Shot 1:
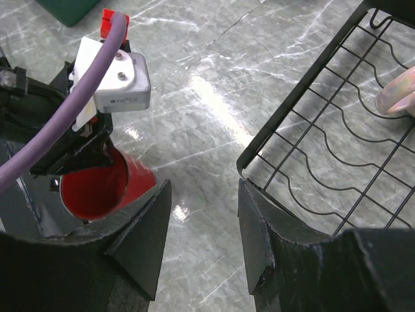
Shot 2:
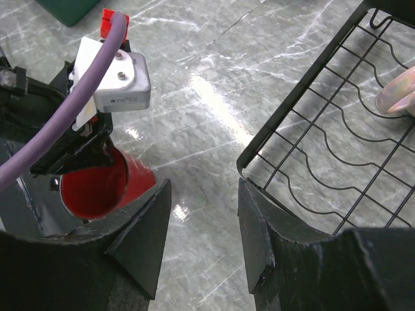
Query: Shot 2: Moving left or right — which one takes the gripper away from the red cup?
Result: right
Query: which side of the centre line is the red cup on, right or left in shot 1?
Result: left
